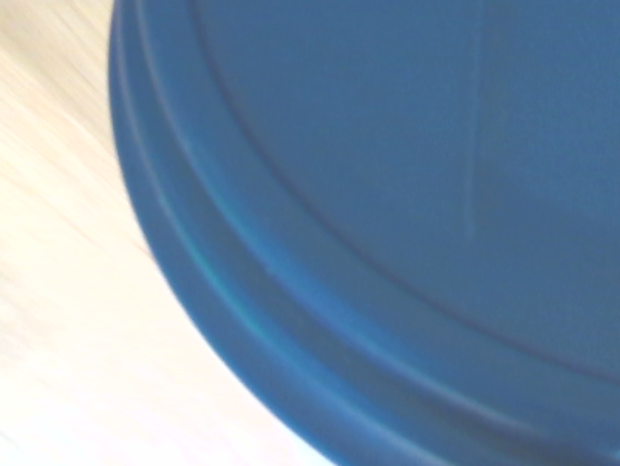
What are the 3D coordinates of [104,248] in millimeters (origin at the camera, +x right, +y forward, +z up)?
(-82, 381, -6)

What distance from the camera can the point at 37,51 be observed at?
1.101 ft

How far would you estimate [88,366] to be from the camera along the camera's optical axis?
16.25 inches

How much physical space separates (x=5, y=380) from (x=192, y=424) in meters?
0.08

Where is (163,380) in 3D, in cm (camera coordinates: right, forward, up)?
(-6.5, 42.3, -6.5)

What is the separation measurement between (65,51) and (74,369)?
0.14 metres

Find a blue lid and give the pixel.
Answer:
(526, 188)

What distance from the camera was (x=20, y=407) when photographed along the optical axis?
16.54 inches

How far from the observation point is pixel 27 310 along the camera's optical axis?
39.3 centimetres

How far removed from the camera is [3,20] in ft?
1.08

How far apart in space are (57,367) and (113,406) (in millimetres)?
32

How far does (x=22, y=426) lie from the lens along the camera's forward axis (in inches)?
16.78

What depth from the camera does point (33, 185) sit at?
36.2cm

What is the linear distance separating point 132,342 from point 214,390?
46mm

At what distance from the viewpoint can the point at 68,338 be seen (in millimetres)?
403
